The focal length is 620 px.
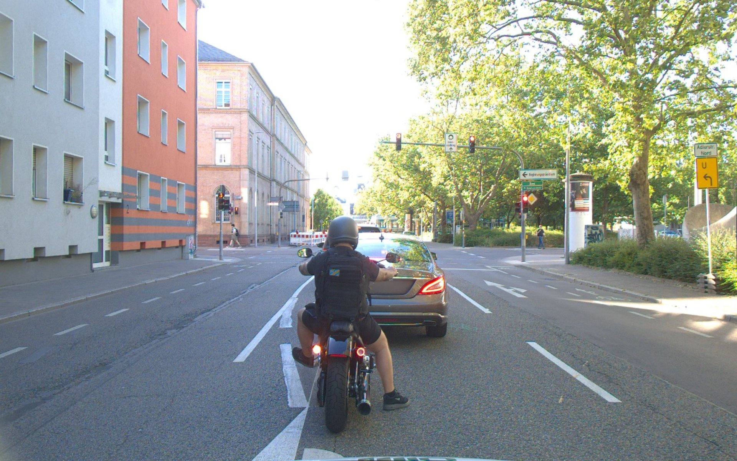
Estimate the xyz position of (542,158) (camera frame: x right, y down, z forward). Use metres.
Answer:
(13.41, -5.20, 49.57)

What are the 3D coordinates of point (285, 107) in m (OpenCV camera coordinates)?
(-9.21, -11.80, 64.27)

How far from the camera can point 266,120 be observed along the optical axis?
56.9 m

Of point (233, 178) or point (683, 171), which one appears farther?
point (233, 178)

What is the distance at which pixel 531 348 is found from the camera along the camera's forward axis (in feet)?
26.8

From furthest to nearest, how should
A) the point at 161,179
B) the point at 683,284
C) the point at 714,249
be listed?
the point at 161,179 > the point at 683,284 > the point at 714,249

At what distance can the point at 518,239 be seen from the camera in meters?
52.6

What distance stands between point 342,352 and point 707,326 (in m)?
8.44

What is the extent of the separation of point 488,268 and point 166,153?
14314 millimetres

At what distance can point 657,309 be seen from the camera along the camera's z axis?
12.8 metres

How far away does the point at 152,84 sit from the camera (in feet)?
81.2

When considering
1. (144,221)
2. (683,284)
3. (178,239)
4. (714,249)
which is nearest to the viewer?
(714,249)

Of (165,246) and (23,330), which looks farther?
(165,246)

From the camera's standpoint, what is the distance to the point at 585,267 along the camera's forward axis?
78.3 feet

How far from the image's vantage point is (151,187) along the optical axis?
81.0 feet

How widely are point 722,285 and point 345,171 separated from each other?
39.1m

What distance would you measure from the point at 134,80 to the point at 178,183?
21.0 ft

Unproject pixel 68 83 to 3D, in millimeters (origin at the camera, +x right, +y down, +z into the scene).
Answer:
(-9143, -4087, 18535)

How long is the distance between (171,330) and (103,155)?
12.5 metres

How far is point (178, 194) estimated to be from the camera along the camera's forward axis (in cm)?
2828

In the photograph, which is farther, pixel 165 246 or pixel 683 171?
pixel 165 246

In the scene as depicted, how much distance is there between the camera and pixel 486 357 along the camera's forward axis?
746cm

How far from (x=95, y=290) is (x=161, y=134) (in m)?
12.2
